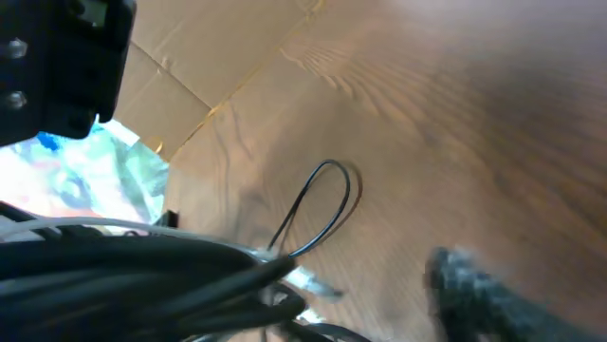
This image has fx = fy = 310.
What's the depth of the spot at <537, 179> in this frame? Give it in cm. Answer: Around 20.7 cm.
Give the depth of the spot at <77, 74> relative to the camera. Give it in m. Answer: 0.126 m, roughly.
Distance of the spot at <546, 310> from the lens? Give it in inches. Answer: The camera is 6.5 in from the spot at <546, 310>.
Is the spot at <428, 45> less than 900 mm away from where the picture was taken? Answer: yes
